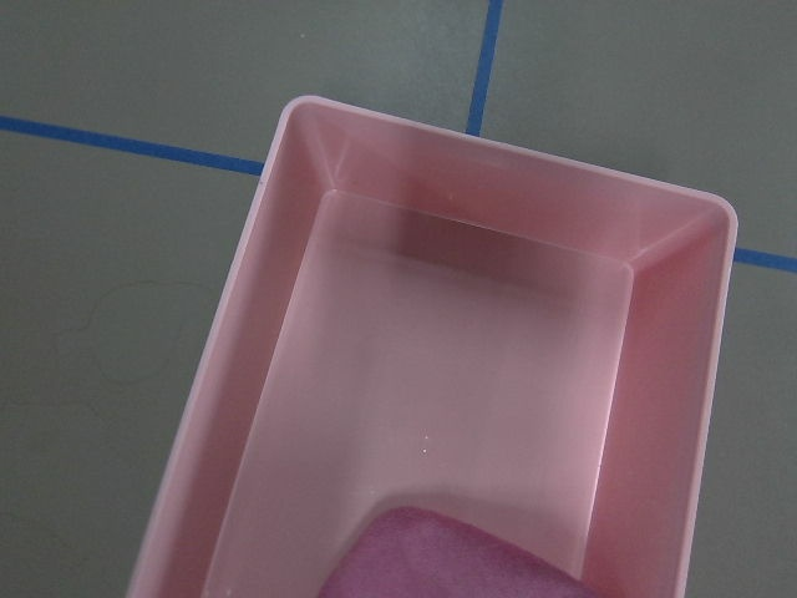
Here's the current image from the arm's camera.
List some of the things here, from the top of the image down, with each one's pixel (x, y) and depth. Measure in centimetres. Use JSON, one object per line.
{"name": "pink plastic bin", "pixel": [521, 346], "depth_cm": 38.6}
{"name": "purple cloth", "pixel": [409, 552], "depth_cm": 33.6}

